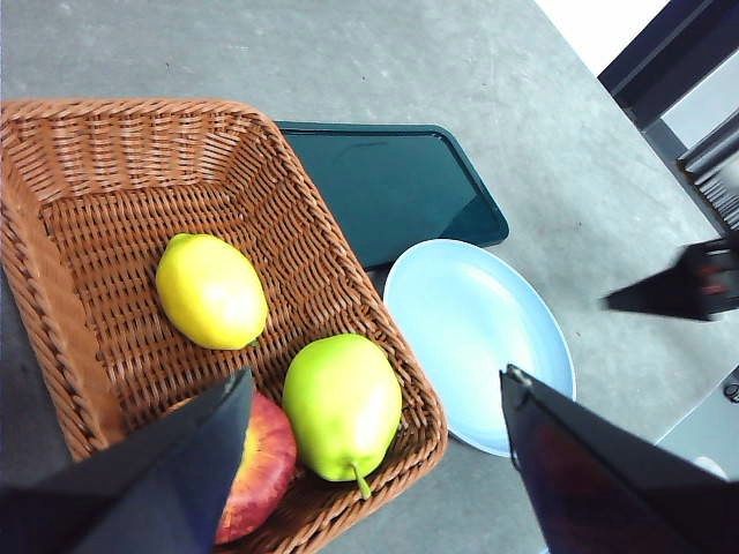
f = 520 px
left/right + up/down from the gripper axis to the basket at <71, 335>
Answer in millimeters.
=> left 152 millimeters, down 47 millimeters
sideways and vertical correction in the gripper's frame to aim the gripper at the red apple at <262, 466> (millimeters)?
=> left 57 millimeters, down 106 millimeters
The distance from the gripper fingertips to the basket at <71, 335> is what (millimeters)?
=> 200 millimeters
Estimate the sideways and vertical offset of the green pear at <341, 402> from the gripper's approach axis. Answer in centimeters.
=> left 2.0 centimeters, down 9.0 centimeters
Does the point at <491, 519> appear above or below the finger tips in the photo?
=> below
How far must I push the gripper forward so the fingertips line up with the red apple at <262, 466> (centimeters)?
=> 9.5 centimeters
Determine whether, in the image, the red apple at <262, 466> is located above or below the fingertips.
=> below
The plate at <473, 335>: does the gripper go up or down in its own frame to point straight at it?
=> down
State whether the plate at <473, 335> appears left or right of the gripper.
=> right
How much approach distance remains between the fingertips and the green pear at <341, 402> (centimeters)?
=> 12.6 centimeters
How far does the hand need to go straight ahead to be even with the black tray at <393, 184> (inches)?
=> 16.2 inches
